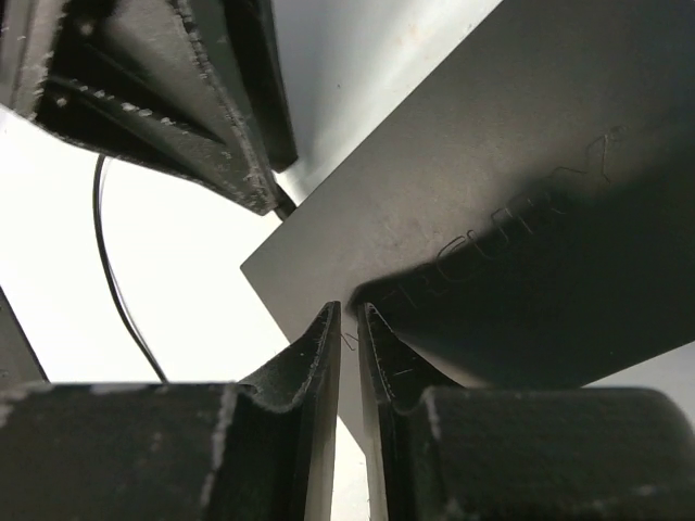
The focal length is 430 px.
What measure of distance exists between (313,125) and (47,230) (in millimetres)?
241

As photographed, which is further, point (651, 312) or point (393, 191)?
point (393, 191)

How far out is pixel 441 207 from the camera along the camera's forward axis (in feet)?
0.434

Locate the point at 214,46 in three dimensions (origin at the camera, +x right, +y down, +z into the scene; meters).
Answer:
(-0.039, -0.062, 0.119)

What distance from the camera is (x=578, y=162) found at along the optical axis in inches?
4.39

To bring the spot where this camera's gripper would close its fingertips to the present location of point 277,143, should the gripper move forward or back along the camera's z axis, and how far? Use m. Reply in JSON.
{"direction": "forward", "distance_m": 0.023}

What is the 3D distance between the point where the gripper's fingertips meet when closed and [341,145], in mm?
70

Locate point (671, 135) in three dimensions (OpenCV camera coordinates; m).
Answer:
(0.077, -0.031, 0.102)

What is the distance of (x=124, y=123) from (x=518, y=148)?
126 millimetres

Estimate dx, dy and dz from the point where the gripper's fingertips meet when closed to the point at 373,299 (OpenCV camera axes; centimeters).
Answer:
(0.8, -0.4, 0.1)

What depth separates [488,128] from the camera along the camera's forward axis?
0.121 metres

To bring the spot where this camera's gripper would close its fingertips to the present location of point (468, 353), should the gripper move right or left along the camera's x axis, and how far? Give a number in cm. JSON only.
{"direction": "right", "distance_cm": 3.9}

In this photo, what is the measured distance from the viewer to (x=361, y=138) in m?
0.169

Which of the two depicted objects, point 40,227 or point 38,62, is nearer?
point 38,62

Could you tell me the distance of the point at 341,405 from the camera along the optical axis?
0.168 metres

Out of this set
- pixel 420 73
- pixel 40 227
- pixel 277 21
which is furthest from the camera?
pixel 40 227

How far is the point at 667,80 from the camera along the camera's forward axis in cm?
10.0

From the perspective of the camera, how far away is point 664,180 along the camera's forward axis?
0.104 metres

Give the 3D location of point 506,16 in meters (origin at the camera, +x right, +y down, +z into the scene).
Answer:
(0.041, -0.066, 0.113)

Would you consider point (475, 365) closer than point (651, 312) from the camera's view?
No

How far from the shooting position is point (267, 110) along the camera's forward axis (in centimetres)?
16.3

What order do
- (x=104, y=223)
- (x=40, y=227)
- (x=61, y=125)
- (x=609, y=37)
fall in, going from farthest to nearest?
(x=40, y=227), (x=104, y=223), (x=61, y=125), (x=609, y=37)

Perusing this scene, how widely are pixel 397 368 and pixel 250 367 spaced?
0.159 metres

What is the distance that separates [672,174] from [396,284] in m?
0.082

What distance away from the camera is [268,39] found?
15.0cm

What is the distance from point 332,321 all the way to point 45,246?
0.287 metres

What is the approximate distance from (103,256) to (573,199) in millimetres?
272
